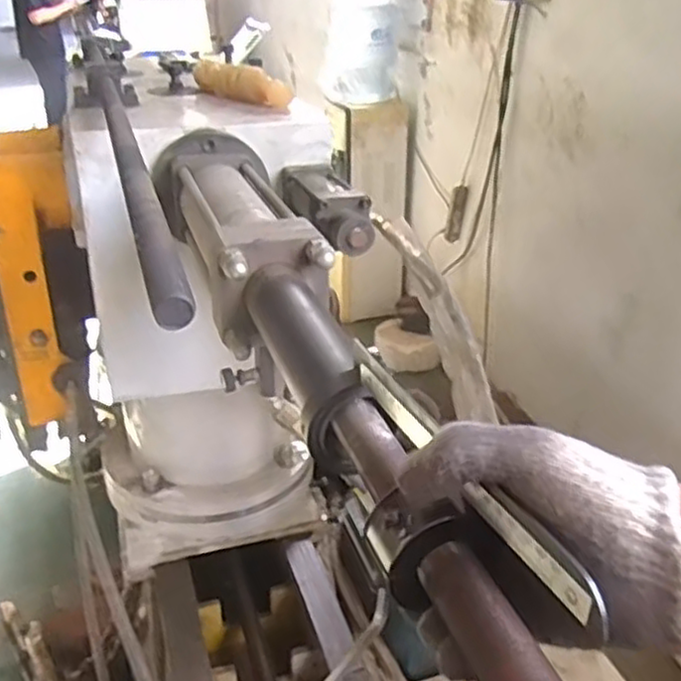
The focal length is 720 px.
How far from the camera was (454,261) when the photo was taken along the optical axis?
2.846 meters

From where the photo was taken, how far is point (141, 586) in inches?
60.94

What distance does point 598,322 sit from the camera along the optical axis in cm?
205.8

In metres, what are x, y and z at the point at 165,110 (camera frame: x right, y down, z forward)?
(-0.267, -0.350, 1.096)

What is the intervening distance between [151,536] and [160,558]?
0.200 ft

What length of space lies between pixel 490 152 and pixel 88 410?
177.0 cm

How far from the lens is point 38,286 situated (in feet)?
3.928

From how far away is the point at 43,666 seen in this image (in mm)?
1432

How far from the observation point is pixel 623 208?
193.7 cm

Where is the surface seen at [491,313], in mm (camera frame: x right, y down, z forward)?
(546, -98, 2594)

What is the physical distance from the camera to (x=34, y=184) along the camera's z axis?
3.792ft

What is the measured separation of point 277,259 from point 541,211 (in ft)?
5.920

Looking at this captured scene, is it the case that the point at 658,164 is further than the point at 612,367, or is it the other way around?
the point at 612,367

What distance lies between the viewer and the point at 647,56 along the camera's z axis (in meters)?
1.763

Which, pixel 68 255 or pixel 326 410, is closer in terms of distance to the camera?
pixel 326 410

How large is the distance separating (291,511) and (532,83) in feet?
5.446

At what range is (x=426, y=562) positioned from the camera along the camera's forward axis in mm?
368

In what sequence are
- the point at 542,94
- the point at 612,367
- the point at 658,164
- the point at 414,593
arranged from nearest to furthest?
1. the point at 414,593
2. the point at 658,164
3. the point at 612,367
4. the point at 542,94

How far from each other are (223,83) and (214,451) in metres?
0.615

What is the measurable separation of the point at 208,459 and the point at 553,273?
1.400m

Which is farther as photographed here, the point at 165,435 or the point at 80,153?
the point at 165,435

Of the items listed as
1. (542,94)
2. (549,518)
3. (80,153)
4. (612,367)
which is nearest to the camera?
(549,518)

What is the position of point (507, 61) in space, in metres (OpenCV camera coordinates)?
(0.555, -0.927, 2.387)
